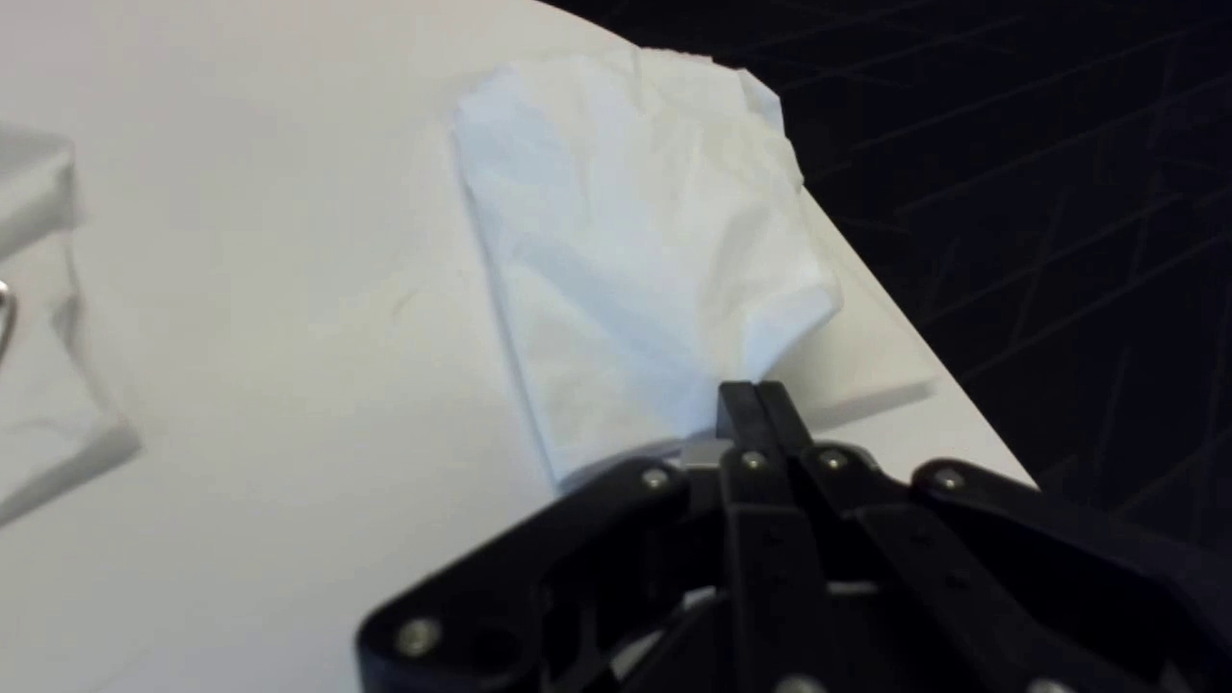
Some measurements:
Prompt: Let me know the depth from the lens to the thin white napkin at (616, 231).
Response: 18.0cm from the camera.

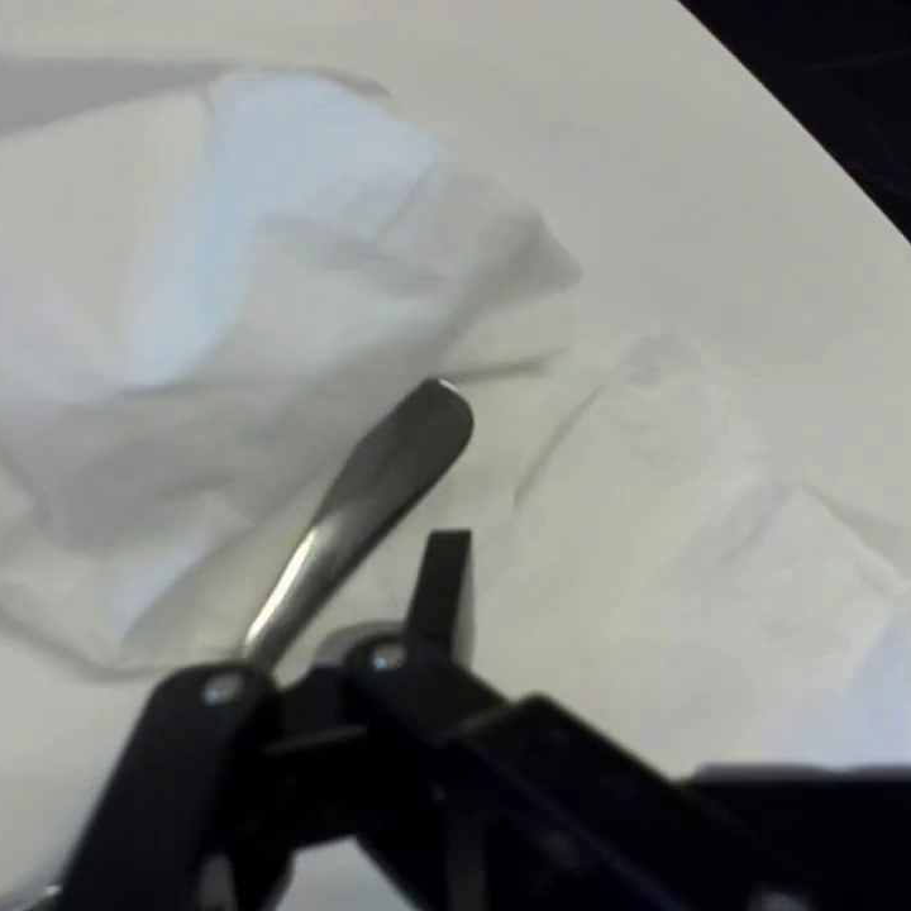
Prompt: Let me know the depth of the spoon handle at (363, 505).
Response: 18.7cm from the camera.

